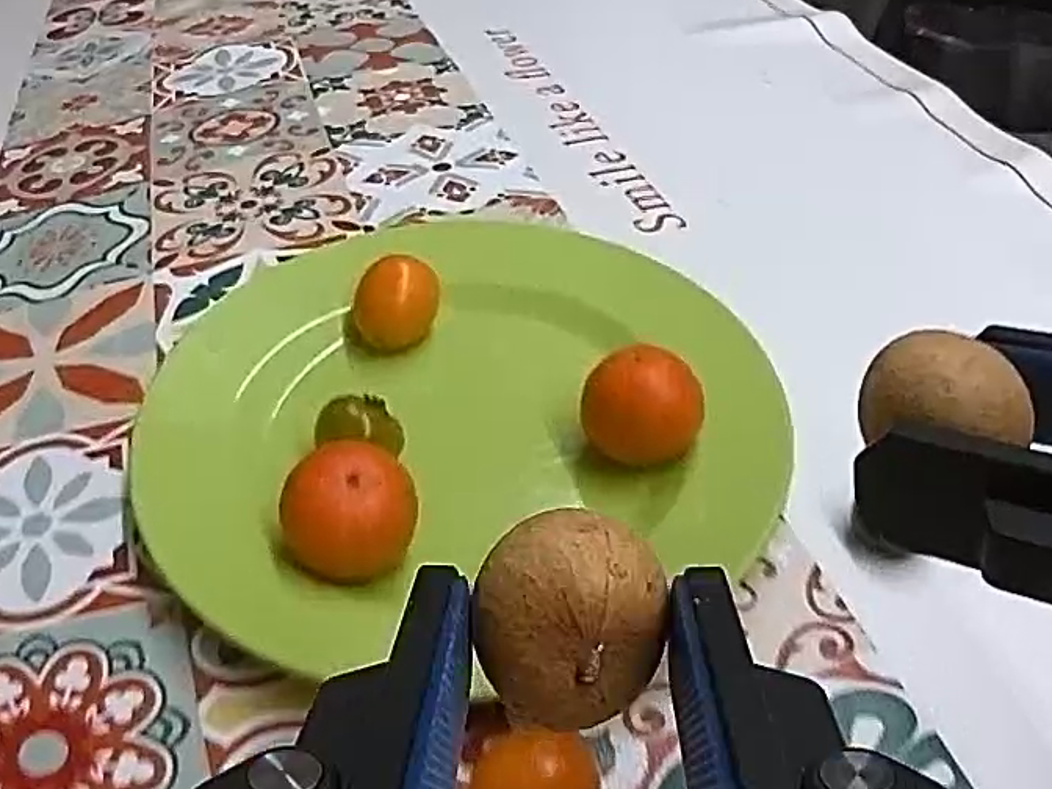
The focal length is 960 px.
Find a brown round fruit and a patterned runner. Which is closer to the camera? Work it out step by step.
Brown round fruit: at (573, 637), depth ≈ 11.4 cm
Patterned runner: at (80, 259), depth ≈ 41.6 cm
Compare the depths: 11.4 < 41.6
Closer to the camera: brown round fruit
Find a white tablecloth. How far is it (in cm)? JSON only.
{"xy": [894, 102], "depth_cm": 57.1}
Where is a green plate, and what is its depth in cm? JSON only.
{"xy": [706, 478], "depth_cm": 30.2}
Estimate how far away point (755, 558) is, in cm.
27.0
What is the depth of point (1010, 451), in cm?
11.2
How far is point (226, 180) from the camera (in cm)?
47.2
